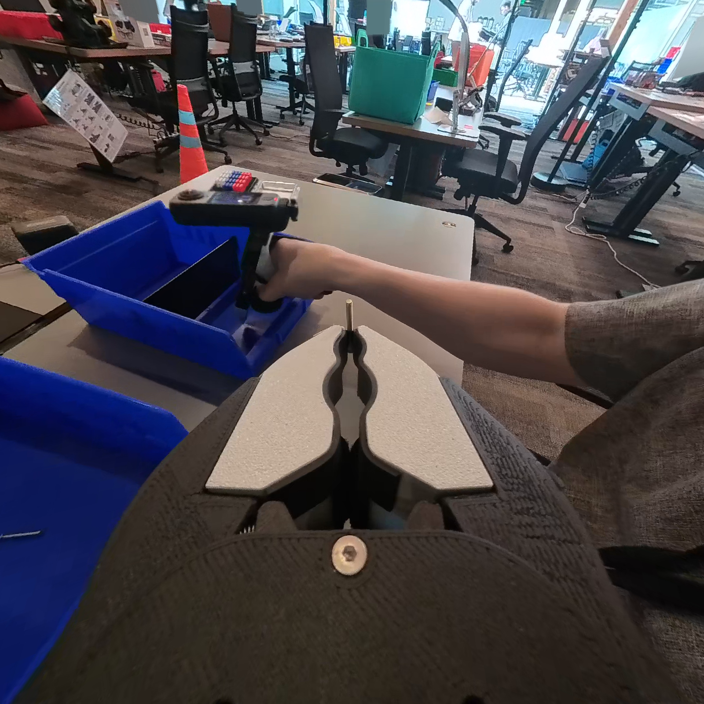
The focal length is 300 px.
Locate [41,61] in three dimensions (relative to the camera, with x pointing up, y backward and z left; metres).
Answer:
(1.958, -1.987, 2.089)

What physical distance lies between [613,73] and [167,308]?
601.4 centimetres

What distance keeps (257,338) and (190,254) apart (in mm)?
240

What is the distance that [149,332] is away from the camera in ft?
1.21

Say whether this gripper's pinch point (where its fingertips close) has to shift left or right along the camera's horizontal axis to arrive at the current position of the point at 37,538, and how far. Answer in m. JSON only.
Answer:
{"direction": "left", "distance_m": 0.270}

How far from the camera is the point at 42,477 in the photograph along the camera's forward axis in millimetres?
286

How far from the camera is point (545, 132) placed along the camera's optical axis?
154.1 cm

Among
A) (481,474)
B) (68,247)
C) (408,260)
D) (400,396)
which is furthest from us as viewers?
(408,260)

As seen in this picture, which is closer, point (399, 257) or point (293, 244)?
point (293, 244)

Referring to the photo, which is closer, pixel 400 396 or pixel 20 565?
pixel 400 396

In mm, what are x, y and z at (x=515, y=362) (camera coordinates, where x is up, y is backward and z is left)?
(-12, -349, -193)

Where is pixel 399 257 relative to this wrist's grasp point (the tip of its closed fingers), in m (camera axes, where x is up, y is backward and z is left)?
(0.189, -0.481, -0.102)

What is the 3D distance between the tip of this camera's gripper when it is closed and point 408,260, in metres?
0.52

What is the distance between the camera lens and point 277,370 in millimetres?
98

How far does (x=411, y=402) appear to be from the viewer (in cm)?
8.6

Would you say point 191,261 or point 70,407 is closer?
point 70,407

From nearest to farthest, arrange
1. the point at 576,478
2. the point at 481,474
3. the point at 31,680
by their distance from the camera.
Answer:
the point at 31,680, the point at 481,474, the point at 576,478

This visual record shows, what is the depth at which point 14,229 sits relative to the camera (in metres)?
0.46

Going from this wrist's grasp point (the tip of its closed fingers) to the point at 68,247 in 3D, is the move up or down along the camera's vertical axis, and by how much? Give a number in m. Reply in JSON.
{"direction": "up", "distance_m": 0.125}

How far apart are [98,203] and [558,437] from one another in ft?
10.36

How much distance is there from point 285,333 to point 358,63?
6.185 ft

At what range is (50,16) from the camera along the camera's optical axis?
1.88m

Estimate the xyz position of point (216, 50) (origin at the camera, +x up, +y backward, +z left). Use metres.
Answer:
(2.801, -2.743, 1.255)

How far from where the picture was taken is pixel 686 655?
6.34 inches

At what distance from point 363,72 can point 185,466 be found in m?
2.13

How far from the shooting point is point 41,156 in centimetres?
259.8

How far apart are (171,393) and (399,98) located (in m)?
1.94
